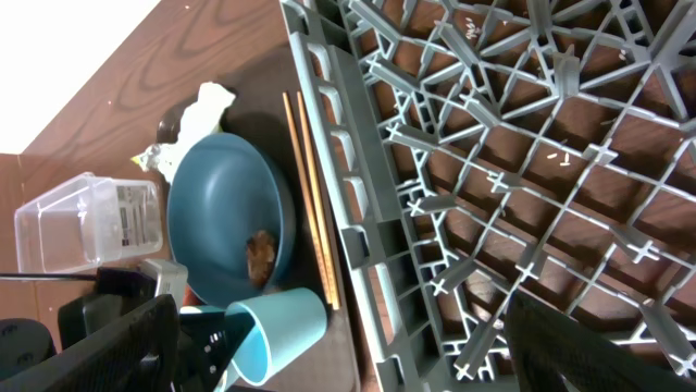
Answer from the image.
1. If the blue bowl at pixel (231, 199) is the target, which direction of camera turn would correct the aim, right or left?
left
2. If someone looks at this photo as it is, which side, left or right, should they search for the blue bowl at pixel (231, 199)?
left
